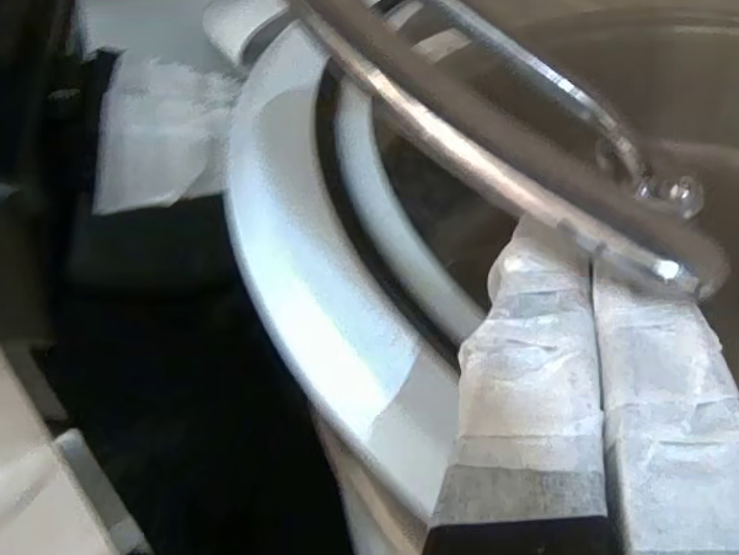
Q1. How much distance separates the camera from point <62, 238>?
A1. 20.4 cm

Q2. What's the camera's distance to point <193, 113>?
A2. 21.1 cm

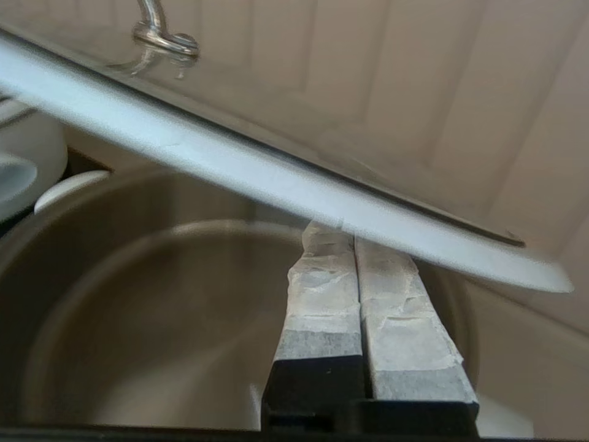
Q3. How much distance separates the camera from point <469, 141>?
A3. 35.4 cm

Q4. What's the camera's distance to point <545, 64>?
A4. 29.4 cm

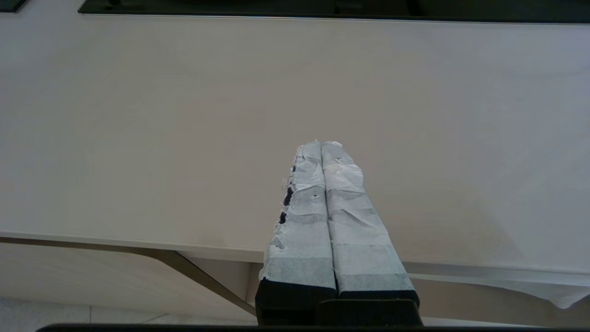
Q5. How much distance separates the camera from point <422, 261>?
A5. 21.4 cm

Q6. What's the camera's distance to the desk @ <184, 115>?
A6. 28.9 cm

